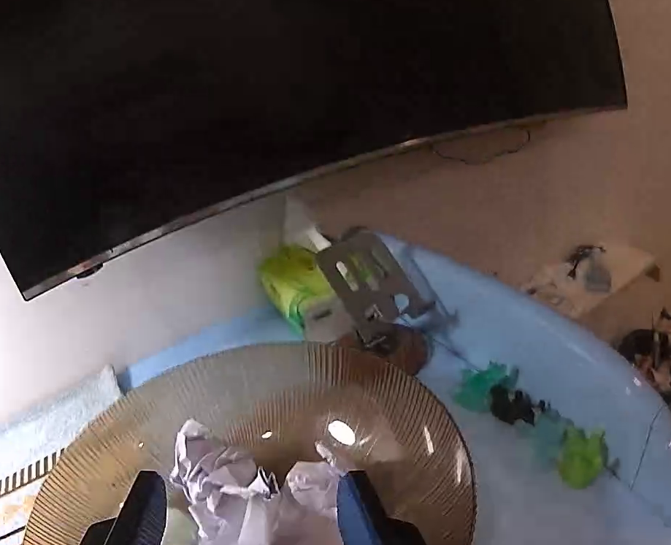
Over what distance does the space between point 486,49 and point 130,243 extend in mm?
450

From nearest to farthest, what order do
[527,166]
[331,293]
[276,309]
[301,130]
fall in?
1. [301,130]
2. [331,293]
3. [276,309]
4. [527,166]

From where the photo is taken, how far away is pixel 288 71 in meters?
0.372

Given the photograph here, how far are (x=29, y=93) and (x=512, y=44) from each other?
52.8 centimetres

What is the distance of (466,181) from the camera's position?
2.088ft

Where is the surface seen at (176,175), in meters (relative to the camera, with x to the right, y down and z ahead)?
(-0.126, -0.084, 0.350)

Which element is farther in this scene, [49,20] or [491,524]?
[49,20]

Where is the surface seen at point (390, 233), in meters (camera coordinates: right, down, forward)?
(0.074, -0.053, 0.598)

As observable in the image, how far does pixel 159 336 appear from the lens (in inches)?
19.12

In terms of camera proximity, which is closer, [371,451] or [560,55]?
[371,451]

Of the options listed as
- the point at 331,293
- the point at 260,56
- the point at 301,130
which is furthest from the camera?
the point at 331,293

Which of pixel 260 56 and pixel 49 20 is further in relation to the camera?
pixel 260 56

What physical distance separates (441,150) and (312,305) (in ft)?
1.037

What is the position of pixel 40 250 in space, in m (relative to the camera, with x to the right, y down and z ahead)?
(-0.232, -0.028, 0.307)

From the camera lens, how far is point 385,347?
36.5cm

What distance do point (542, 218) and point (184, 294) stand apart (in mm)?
616

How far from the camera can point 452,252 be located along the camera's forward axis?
66.3 cm

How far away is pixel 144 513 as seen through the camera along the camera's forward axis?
0.270 ft

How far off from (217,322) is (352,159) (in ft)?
0.812

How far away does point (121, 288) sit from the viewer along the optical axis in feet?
1.481

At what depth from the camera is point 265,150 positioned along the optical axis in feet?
1.255

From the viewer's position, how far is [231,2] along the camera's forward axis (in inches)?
12.94

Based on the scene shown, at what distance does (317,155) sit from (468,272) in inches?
6.61
